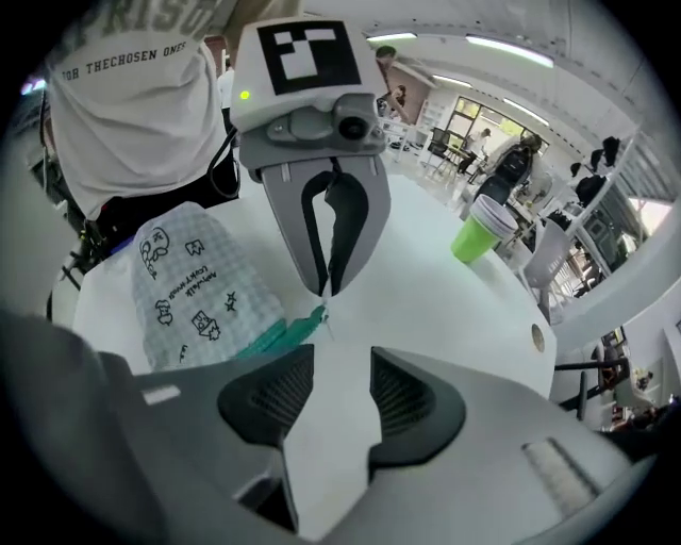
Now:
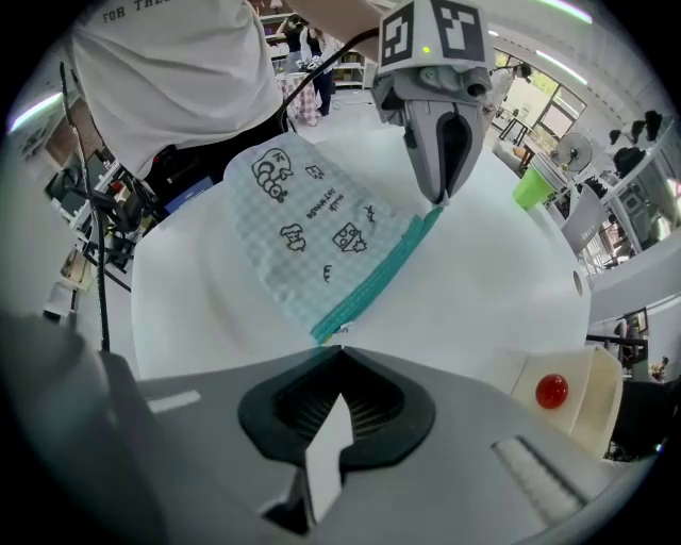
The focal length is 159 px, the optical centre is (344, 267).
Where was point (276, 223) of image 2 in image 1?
[153, 295]
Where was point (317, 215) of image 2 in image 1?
[175, 298]
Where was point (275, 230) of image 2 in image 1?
[152, 302]
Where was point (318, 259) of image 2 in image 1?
[179, 336]
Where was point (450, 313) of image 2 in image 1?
[311, 413]
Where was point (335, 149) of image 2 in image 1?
[250, 210]
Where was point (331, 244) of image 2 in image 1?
[191, 325]
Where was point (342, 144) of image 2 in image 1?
[260, 203]
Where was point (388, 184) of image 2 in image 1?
[282, 254]
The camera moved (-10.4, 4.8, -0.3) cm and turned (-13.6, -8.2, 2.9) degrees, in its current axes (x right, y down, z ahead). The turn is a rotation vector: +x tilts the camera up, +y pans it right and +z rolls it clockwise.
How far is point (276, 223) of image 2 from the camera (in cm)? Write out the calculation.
Same point in image 1: (153, 295)
Lens distortion: too large to triangulate
Depth ≈ 12.2 cm
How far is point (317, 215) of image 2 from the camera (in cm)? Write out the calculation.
Same point in image 1: (175, 298)
Lens distortion: too large to triangulate
Depth ≈ 12.8 cm
